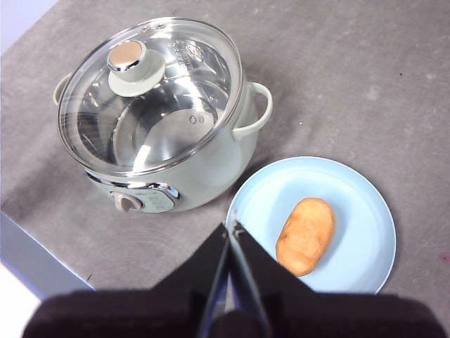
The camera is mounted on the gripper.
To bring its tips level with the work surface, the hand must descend 28.2 centimeters.
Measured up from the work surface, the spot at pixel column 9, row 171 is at 0.0 centimeters.
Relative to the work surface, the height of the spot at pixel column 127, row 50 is 17.2 centimeters.
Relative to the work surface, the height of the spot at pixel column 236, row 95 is 13.6 centimeters.
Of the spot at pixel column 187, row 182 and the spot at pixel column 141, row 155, the spot at pixel column 141, row 155 is lower.
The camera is 41.0 centimeters above the work surface.
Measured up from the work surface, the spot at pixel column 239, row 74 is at 13.5 centimeters.
